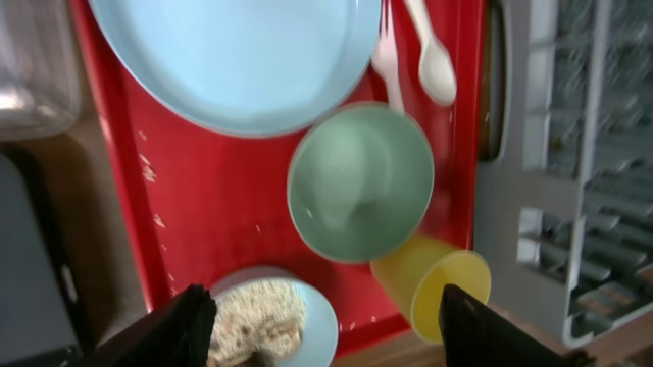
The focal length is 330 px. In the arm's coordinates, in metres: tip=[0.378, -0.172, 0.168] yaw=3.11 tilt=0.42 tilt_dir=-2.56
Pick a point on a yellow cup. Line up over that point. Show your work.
Yellow cup: at (430, 264)
Going straight down, the gripper lands at: (247, 180)
Offset right in the image: about 0.117 m
Offset up in the image: about -0.053 m
Image right, in the arm's axes = (cos(yaw), sin(yaw)) = (cos(3.11), sin(3.11)) = (-1.000, 0.032)
Image up, in the arm's axes = (-sin(yaw), cos(yaw)) = (-0.032, -1.000)
Move = offset right * image right + offset up * image up = 0.117 * (-1.000, 0.032) + (-0.053) * (-0.032, -1.000) = (-0.115, 0.057) m
Target = tip + move = (0.378, -0.172) + (-0.115, 0.057) = (0.263, -0.115) m
Length of the move = sqrt((-0.115)^2 + 0.057^2) = 0.128 m
Lined up before moving (within 0.02 m)? 0.128 >= 0.02, so no
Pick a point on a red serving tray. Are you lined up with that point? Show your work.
Red serving tray: at (214, 197)
Going straight down, the gripper lands at: (247, 180)
Offset right in the image: about -0.026 m
Offset up in the image: about -0.012 m
Image right, in the arm's axes = (cos(yaw), sin(yaw)) = (cos(3.11), sin(3.11)) = (-1.000, 0.032)
Image up, in the arm's axes = (-sin(yaw), cos(yaw)) = (-0.032, -1.000)
Move = offset right * image right + offset up * image up = -0.026 * (-1.000, 0.032) + (-0.012) * (-0.032, -1.000) = (0.026, 0.011) m
Target = tip + move = (0.378, -0.172) + (0.026, 0.011) = (0.404, -0.161) m
Length of the move = sqrt(0.026^2 + 0.011^2) = 0.028 m
Lined up (within 0.02 m)? 0.028 >= 0.02, so no
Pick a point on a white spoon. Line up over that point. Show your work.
White spoon: at (436, 67)
Going straight down, the gripper lands at: (247, 180)
Offset right in the image: about 0.161 m
Offset up in the image: about 0.091 m
Image right, in the arm's axes = (cos(yaw), sin(yaw)) = (cos(3.11), sin(3.11)) = (-1.000, 0.032)
Image up, in the arm's axes = (-sin(yaw), cos(yaw)) = (-0.032, -1.000)
Move = offset right * image right + offset up * image up = 0.161 * (-1.000, 0.032) + 0.091 * (-0.032, -1.000) = (-0.164, -0.086) m
Target = tip + move = (0.378, -0.172) + (-0.164, -0.086) = (0.214, -0.258) m
Length of the move = sqrt((-0.164)^2 + (-0.086)^2) = 0.185 m
Lined up before moving (within 0.02 m)? 0.185 >= 0.02, so no
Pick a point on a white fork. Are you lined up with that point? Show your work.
White fork: at (384, 59)
Going straight down, the gripper lands at: (247, 180)
Offset right in the image: about 0.111 m
Offset up in the image: about 0.095 m
Image right, in the arm's axes = (cos(yaw), sin(yaw)) = (cos(3.11), sin(3.11)) = (-1.000, 0.032)
Image up, in the arm's axes = (-sin(yaw), cos(yaw)) = (-0.032, -1.000)
Move = offset right * image right + offset up * image up = 0.111 * (-1.000, 0.032) + 0.095 * (-0.032, -1.000) = (-0.114, -0.091) m
Target = tip + move = (0.378, -0.172) + (-0.114, -0.091) = (0.264, -0.263) m
Length of the move = sqrt((-0.114)^2 + (-0.091)^2) = 0.146 m
Lined up (within 0.02 m)? 0.146 >= 0.02, so no
